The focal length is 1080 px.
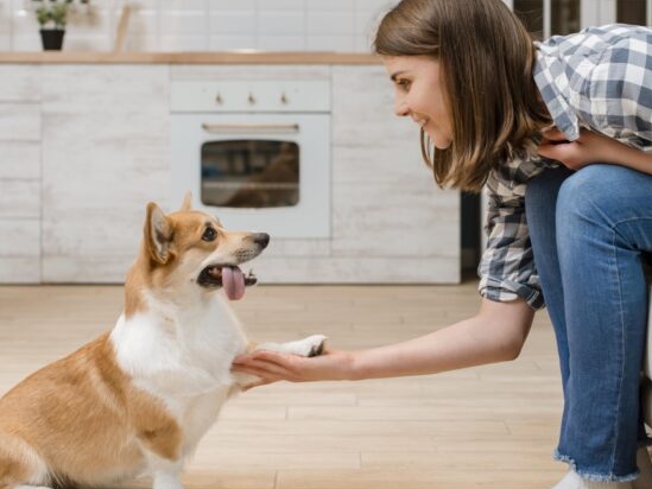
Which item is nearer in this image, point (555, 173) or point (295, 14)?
point (555, 173)

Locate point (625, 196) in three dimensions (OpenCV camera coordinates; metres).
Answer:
(0.39, -0.06, 1.39)

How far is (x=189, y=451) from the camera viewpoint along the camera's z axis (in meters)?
1.76

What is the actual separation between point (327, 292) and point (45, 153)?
1.34m

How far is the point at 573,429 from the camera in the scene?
143 centimetres

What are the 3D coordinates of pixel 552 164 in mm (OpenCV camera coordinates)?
(330, -117, 1573)

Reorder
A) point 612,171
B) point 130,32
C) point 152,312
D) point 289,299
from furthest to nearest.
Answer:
point 130,32 → point 289,299 → point 152,312 → point 612,171

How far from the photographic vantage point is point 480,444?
6.79 feet

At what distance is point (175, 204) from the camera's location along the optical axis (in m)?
4.59

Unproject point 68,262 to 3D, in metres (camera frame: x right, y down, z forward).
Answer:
(-1.10, 0.08, 4.66)

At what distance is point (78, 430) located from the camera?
5.69ft

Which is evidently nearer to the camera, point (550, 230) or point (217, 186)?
point (550, 230)

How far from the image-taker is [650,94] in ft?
4.37

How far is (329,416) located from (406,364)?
2.20 feet

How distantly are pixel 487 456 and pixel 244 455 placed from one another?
1.49 ft

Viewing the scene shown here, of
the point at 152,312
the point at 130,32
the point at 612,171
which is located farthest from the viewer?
the point at 130,32

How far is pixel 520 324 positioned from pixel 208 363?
0.50 metres

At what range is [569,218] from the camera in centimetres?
142

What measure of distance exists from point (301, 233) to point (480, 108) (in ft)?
10.4

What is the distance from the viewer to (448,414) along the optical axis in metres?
2.32

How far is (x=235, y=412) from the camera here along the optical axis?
2354 mm

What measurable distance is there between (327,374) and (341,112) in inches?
118

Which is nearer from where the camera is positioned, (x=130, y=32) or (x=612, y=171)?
(x=612, y=171)
